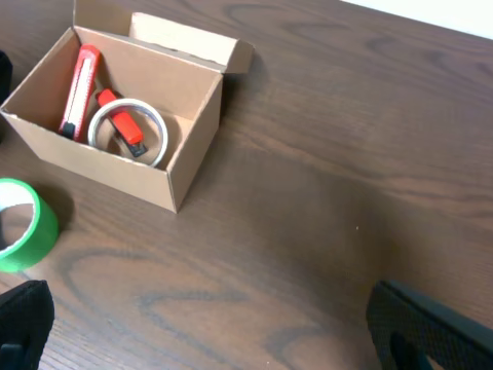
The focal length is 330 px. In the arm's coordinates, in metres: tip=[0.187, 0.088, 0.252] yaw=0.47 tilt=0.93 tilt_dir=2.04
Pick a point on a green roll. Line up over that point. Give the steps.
Green roll: at (3, 193)
Going straight down, the gripper lands at: (207, 349)
Gap right in the picture ~ -0.228 m
Gap up in the picture ~ 0.149 m
Picture right, in the arm's axes = (cos(yaw), sin(yaw)) = (cos(0.47), sin(0.47)) = (0.892, 0.453)
Picture up, in the arm's axes = (-sin(yaw), cos(yaw)) = (-0.453, 0.892)
Move = gap right * picture right + gap up * picture up = -0.228 * (0.892, 0.453) + 0.149 * (-0.453, 0.892) = (-0.271, 0.030) m
New position = tip + move = (0.187, 0.088) + (-0.271, 0.030) = (-0.084, 0.118) m
Distance to move = sqrt((-0.271)**2 + 0.030**2) = 0.273 m
Lined up before moving (within 0.02 m)? 0.273 >= 0.02, so no
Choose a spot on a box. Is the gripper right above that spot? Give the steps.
Box: at (165, 62)
Going straight down, the gripper lands at: (207, 349)
Gap right in the picture ~ -0.050 m
Gap up in the picture ~ 0.289 m
Picture right, in the arm's axes = (cos(yaw), sin(yaw)) = (cos(0.47), sin(0.47)) = (0.892, 0.453)
Picture up, in the arm's axes = (-sin(yaw), cos(yaw)) = (-0.453, 0.892)
Move = gap right * picture right + gap up * picture up = -0.050 * (0.892, 0.453) + 0.289 * (-0.453, 0.892) = (-0.176, 0.235) m
New position = tip + move = (0.187, 0.088) + (-0.176, 0.235) = (0.011, 0.323) m
Distance to move = sqrt((-0.176)**2 + 0.235**2) = 0.294 m
Lined up (within 0.02 m)? 0.294 >= 0.02, so no
